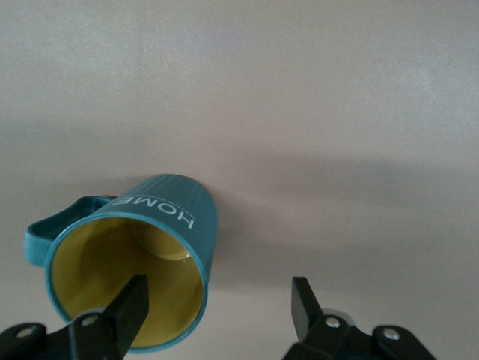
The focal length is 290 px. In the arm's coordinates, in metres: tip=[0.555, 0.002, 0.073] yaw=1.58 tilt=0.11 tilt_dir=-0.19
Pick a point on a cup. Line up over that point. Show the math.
Cup: at (126, 259)
Where the gripper would land: (229, 232)
Error right in the picture: about -0.077 m
Error up in the picture: about -0.011 m
Picture right, in the arm's axes = (cos(yaw), sin(yaw)) = (cos(1.58), sin(1.58)) = (-0.009, 1.000)
Picture up, in the arm's axes = (-sin(yaw), cos(yaw)) = (-1.000, -0.009)
Move = error right * picture right + error up * picture up = -0.077 * (-0.009, 1.000) + (-0.011) * (-1.000, -0.009) = (0.012, -0.077) m
New position = tip + move = (0.555, 0.002) + (0.012, -0.077) = (0.567, -0.075) m
Length of the move = sqrt(0.012^2 + (-0.077)^2) = 0.078 m
Already lined up (within 0.02 m)? 0.078 >= 0.02, so no
